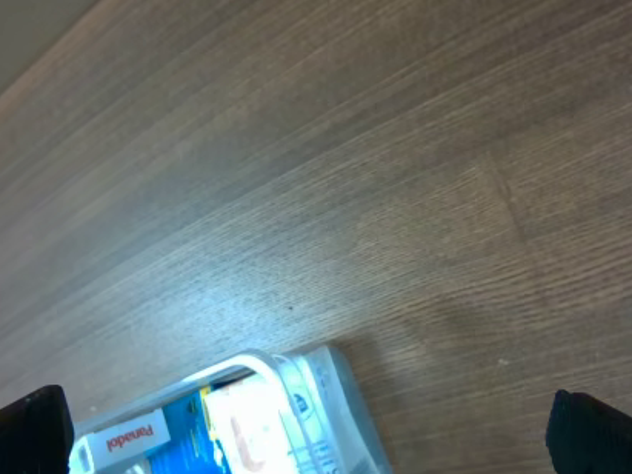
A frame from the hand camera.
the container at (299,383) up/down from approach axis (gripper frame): down 130mm
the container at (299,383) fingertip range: 202mm
